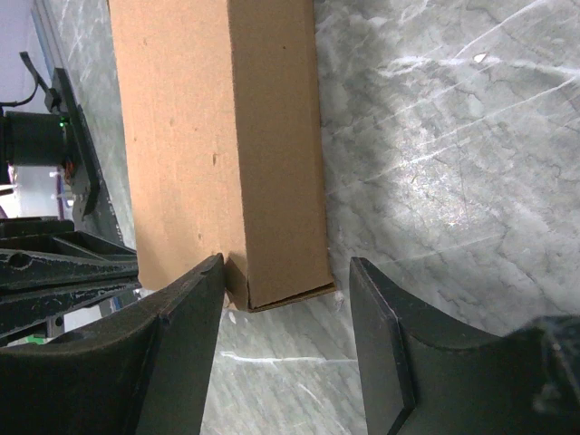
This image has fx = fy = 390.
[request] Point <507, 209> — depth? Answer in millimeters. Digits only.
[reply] 119
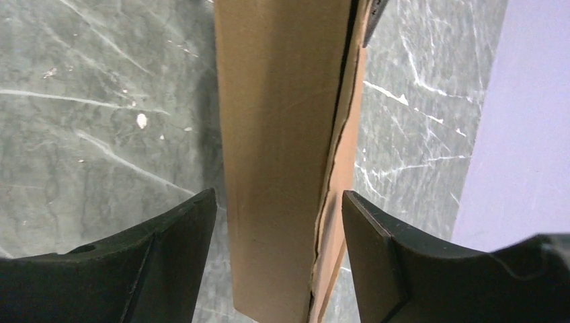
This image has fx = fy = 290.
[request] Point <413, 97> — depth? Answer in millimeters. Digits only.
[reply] 372
